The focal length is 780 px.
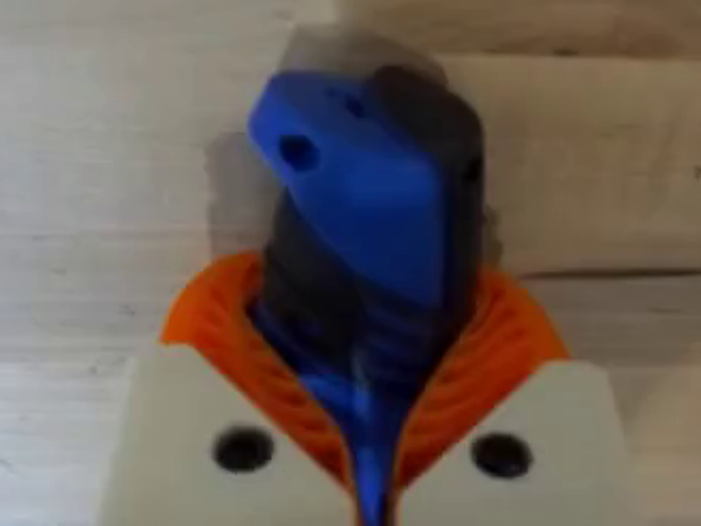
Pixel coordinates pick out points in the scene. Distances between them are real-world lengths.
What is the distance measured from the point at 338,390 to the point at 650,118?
90 millimetres

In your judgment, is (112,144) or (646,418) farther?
(646,418)

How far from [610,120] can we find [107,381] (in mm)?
146

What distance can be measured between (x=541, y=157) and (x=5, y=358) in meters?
0.147

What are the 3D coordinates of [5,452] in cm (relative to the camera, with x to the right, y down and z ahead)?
(-10.4, 5.7, 23.5)

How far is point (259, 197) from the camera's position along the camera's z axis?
17.7cm

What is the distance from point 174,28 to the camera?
15.0 cm

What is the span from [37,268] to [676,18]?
5.97 inches

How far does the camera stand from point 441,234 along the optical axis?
167mm

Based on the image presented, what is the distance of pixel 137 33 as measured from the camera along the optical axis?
151 mm

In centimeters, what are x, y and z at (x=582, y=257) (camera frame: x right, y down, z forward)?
(5.6, -0.1, 19.0)

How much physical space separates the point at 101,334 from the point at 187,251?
0.038 m

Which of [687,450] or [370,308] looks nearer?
[370,308]

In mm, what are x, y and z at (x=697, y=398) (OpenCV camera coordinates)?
(100, 39, 227)

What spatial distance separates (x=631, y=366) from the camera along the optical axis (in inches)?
8.54

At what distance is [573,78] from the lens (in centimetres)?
15.9

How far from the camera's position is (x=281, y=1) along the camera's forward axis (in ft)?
0.484

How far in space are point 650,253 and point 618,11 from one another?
64mm

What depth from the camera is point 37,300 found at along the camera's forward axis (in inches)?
7.67

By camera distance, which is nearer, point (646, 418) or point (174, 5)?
point (174, 5)

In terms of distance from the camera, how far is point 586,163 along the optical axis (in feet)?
0.567
